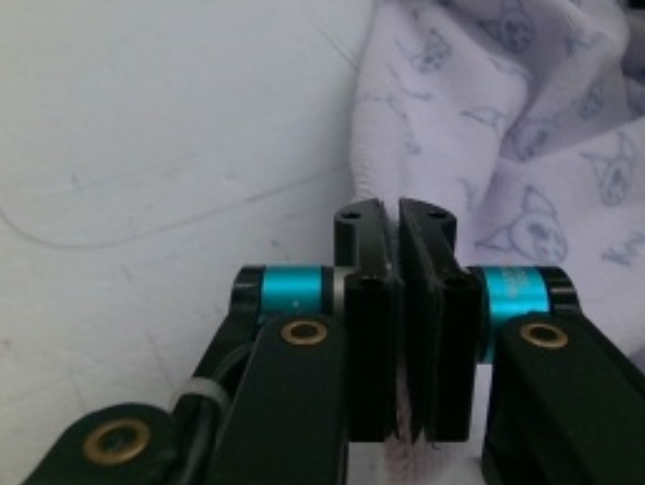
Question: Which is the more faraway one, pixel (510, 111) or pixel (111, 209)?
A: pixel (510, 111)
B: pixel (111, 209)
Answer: A

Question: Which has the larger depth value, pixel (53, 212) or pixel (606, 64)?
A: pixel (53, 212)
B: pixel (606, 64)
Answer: B

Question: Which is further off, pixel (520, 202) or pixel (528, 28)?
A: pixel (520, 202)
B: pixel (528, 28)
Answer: B

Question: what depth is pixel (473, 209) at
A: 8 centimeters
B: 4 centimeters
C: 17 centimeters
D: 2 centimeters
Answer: C

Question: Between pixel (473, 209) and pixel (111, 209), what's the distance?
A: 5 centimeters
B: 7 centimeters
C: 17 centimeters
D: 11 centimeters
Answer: D

